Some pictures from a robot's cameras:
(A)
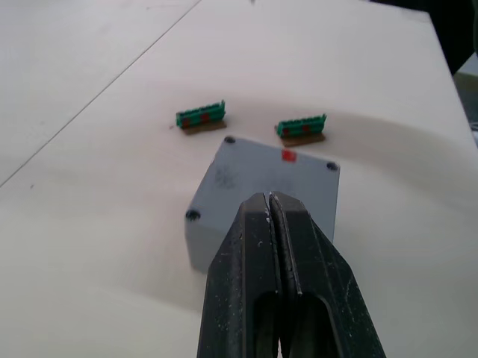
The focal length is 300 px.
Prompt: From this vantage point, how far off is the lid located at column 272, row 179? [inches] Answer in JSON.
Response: {"value_in": 6.0}

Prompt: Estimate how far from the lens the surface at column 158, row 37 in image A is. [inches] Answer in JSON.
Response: {"value_in": 14.0}

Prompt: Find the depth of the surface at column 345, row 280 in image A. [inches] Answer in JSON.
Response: {"value_in": 2.4}

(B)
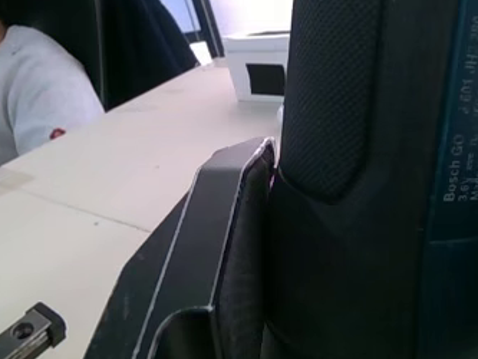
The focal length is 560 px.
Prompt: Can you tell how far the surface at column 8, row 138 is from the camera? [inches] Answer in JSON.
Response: {"value_in": 38.3}

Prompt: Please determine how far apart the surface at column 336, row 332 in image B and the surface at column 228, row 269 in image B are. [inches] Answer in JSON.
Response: {"value_in": 0.9}

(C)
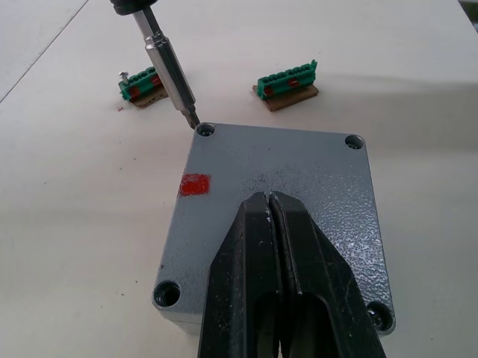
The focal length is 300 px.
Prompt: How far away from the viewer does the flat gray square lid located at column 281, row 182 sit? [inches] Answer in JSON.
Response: {"value_in": 4.2}

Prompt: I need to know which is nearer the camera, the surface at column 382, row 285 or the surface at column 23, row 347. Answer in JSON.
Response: {"value": "surface at column 382, row 285"}

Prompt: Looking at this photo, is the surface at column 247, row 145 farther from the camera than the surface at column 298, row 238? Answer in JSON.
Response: {"value": true}

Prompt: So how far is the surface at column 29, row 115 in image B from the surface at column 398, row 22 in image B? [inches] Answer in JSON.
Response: {"value_in": 36.9}

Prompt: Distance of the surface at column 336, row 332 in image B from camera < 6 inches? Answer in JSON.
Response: {"value": true}

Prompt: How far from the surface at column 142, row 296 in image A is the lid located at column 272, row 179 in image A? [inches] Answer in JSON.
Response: {"value_in": 3.6}

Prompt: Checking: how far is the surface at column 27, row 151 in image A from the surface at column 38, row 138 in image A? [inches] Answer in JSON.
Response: {"value_in": 0.6}

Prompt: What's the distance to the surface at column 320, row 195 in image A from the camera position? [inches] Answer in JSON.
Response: {"value_in": 5.8}

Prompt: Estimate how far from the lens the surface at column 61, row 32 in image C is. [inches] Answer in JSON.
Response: {"value_in": 9.5}

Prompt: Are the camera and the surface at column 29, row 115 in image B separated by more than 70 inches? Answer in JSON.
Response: {"value": false}

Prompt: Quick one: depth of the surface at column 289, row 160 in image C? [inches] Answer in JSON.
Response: {"value_in": 4.4}

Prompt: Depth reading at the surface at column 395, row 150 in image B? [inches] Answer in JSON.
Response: {"value_in": 2.6}

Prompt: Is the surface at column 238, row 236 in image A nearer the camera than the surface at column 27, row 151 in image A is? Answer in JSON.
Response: {"value": true}

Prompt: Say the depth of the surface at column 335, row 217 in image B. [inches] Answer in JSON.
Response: {"value_in": 2.8}

